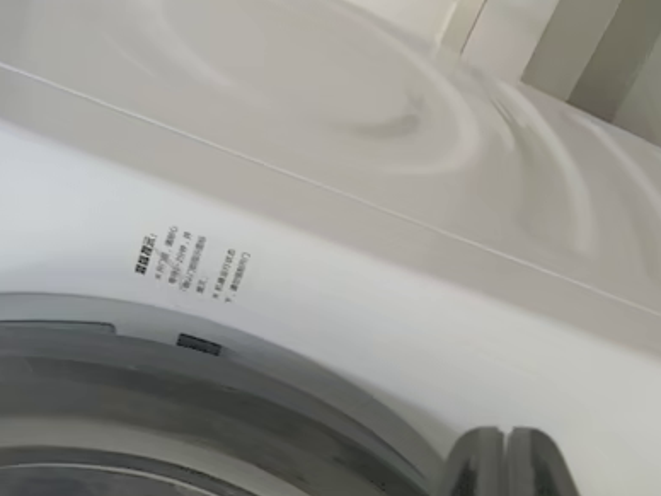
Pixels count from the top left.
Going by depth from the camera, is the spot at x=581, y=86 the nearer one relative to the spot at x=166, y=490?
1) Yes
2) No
2) No
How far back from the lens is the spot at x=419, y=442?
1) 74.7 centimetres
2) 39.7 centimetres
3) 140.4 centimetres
2) 39.7 centimetres
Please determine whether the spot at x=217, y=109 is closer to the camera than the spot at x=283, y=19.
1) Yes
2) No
1) Yes
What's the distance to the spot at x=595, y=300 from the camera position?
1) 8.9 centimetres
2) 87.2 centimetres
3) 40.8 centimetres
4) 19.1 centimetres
3) 40.8 centimetres
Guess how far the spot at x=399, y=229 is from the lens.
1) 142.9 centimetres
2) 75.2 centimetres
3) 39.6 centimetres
3) 39.6 centimetres
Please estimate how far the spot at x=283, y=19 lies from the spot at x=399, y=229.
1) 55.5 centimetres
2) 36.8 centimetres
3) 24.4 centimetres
3) 24.4 centimetres
